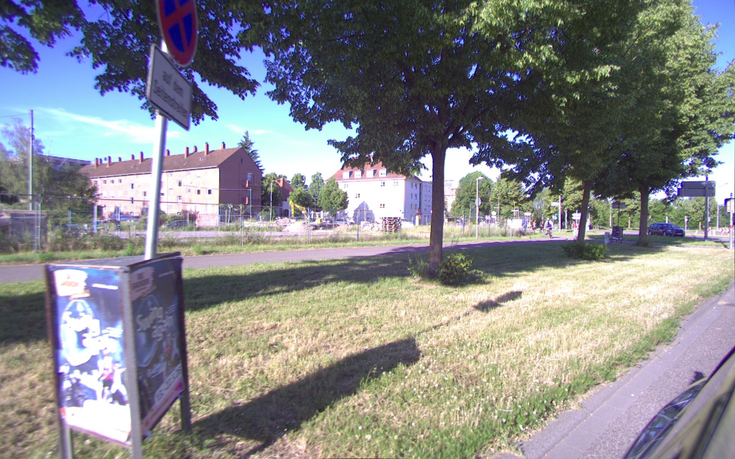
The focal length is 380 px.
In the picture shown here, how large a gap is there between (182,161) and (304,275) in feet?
218

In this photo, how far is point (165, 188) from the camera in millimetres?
67391

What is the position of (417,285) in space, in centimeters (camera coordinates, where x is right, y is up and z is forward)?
(123, -131, 859)

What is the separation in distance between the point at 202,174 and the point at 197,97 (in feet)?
214

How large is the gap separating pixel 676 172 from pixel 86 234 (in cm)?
2906

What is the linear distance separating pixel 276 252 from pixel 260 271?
5.68 m

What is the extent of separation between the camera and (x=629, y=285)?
8238 millimetres

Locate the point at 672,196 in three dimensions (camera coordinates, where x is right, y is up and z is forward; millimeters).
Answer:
(17032, 1509, 20898)

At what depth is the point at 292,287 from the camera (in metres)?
8.36

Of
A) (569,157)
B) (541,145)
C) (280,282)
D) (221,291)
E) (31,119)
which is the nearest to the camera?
(221,291)

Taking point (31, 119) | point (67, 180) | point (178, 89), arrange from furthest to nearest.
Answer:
1. point (67, 180)
2. point (31, 119)
3. point (178, 89)

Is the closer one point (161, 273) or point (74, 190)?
point (161, 273)

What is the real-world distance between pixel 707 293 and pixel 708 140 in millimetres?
18051

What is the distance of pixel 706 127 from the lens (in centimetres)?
2053

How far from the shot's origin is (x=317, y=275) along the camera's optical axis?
9.73 metres

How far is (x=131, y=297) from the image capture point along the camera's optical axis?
699 centimetres

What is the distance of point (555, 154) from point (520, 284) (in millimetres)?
7161

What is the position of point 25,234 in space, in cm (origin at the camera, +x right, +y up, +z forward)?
(-1300, -35, 1465)

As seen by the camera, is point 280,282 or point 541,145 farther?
point 541,145

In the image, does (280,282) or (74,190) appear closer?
(280,282)

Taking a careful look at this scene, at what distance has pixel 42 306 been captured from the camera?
620cm

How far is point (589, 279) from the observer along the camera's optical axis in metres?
9.43

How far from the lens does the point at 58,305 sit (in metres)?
6.31
